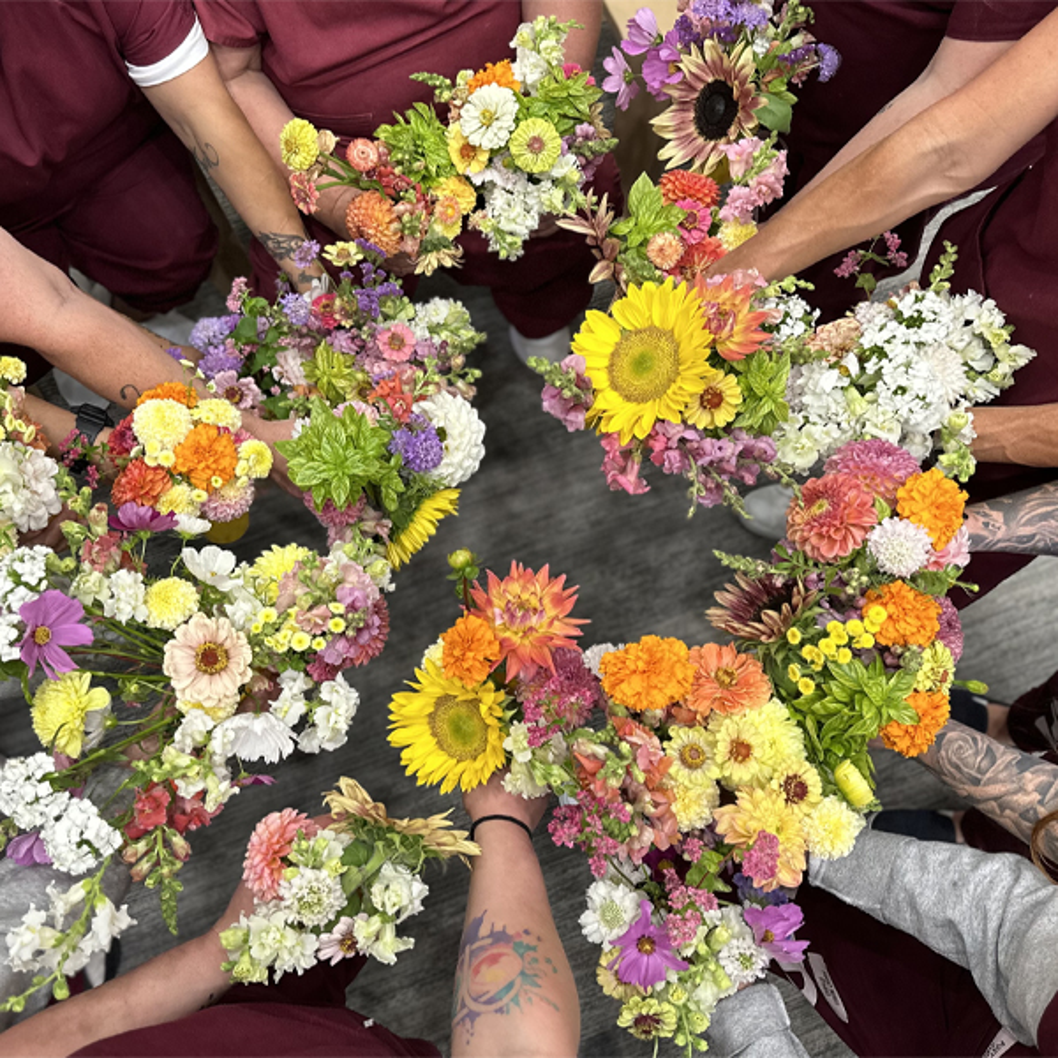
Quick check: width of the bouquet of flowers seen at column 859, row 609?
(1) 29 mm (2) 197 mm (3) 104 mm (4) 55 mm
2
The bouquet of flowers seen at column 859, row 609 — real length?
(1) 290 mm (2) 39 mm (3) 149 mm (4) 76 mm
1
